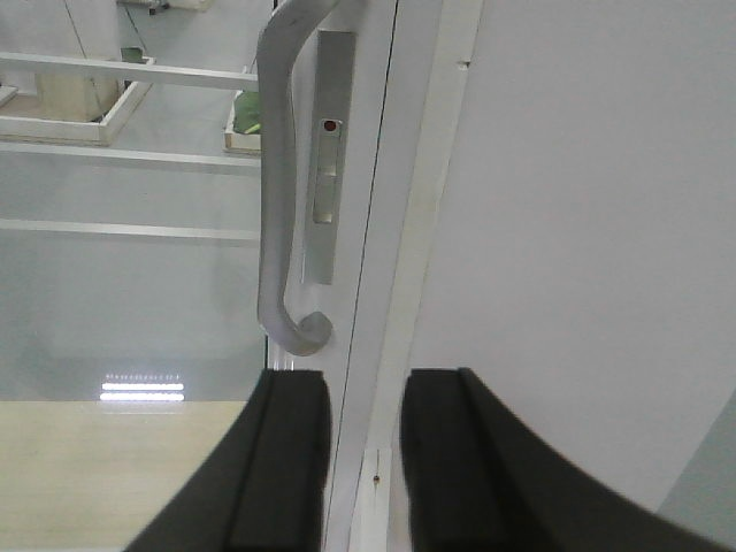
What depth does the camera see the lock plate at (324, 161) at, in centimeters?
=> 43.0 cm
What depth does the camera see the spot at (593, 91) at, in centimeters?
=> 44.2 cm
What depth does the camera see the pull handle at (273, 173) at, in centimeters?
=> 39.6 cm
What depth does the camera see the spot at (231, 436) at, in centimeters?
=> 8.8 cm
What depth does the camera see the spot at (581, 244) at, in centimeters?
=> 52.4 cm
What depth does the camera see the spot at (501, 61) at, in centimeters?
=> 42.1 cm
